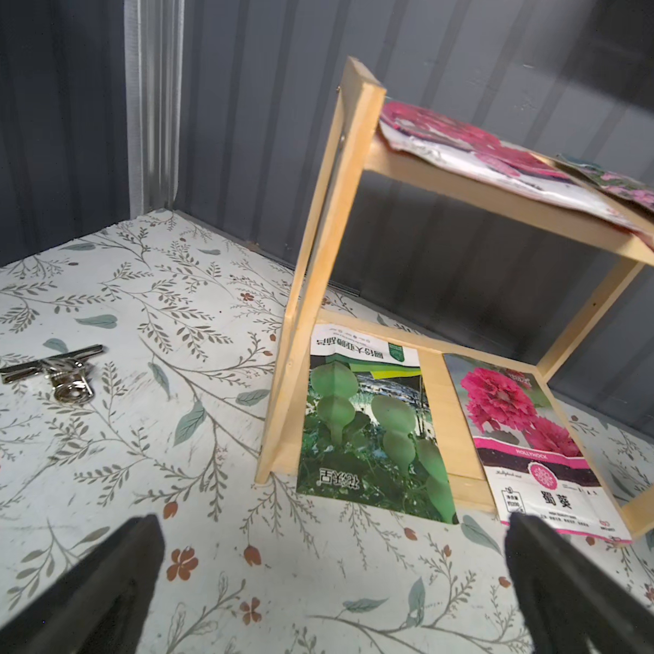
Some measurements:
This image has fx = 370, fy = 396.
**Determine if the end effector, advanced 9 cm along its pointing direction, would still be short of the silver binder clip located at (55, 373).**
Yes.

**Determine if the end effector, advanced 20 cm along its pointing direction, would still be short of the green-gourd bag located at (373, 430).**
No.

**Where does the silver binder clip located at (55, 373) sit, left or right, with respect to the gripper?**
Left.

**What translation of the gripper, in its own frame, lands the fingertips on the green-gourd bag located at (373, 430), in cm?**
Right: 3.4 cm, down: 10.6 cm, forward: 15.6 cm.

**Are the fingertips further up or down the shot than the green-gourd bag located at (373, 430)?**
Down.

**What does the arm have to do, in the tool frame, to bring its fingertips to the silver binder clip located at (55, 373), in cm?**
Left: 19.7 cm, down: 6.0 cm, forward: 16.1 cm.

